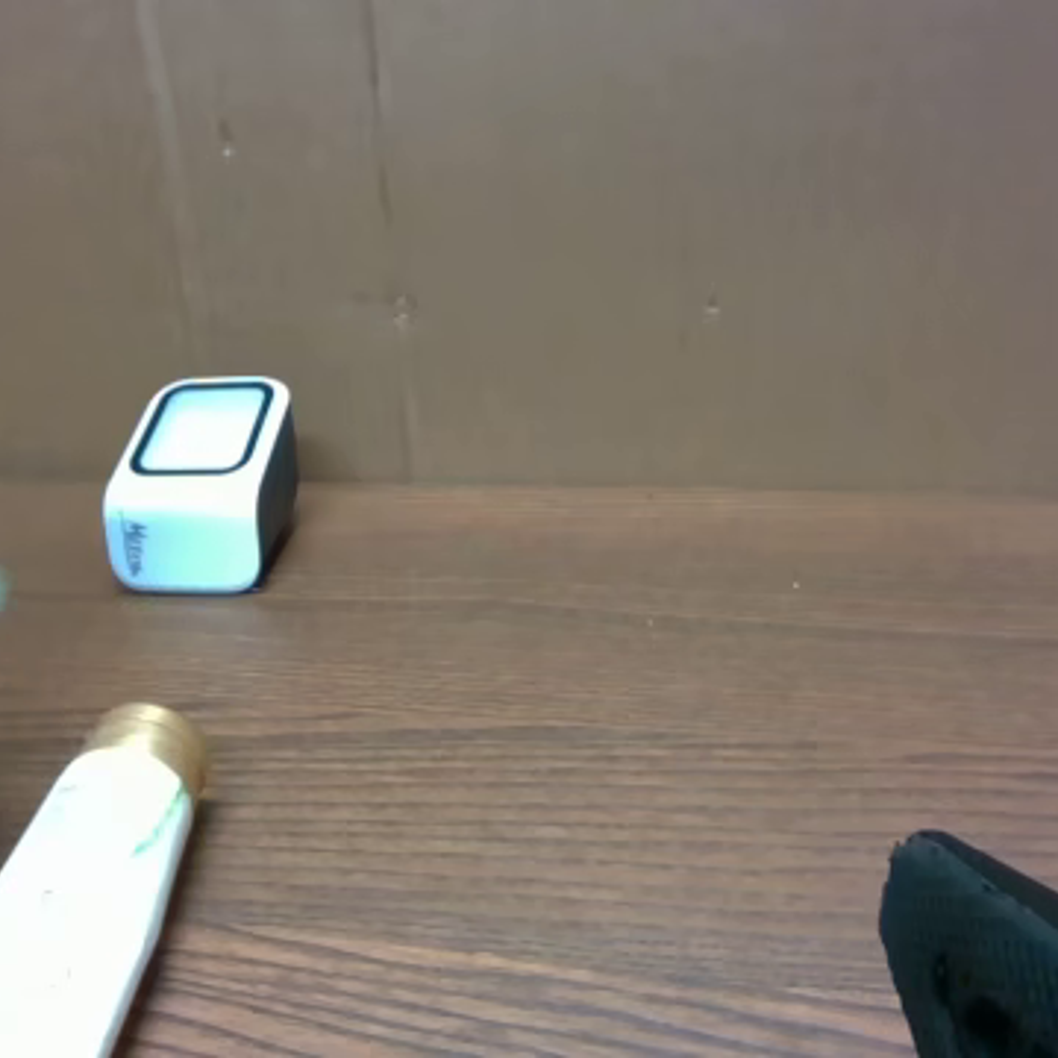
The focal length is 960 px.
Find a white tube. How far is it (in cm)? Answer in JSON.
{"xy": [72, 915], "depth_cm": 28.9}
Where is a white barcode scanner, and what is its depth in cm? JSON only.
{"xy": [201, 486], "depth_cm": 52.3}
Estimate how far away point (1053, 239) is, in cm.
52.1
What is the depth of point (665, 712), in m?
0.41
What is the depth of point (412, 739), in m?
0.41
